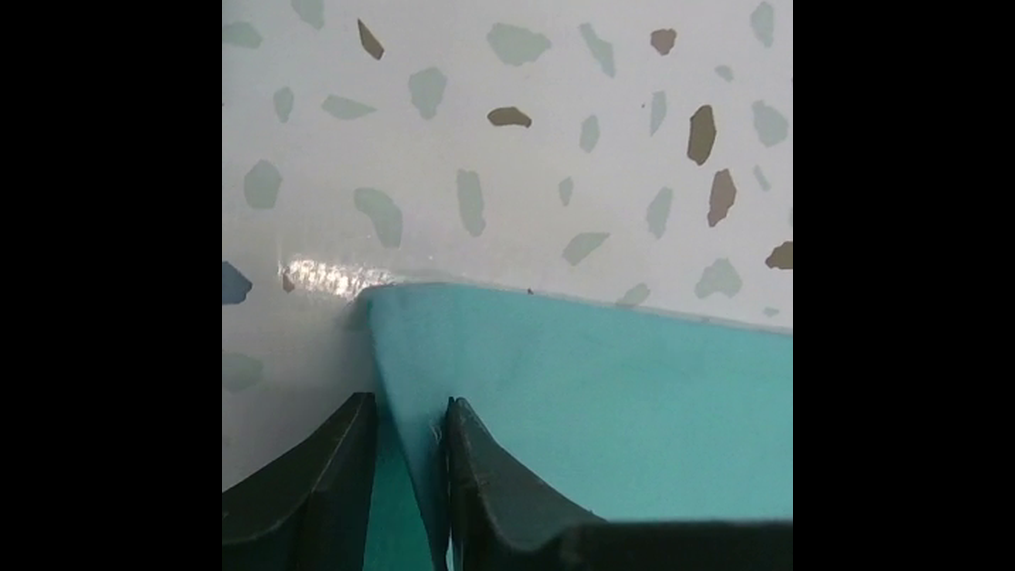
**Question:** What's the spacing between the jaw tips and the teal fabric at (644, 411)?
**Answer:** My estimate: 8.5 cm.

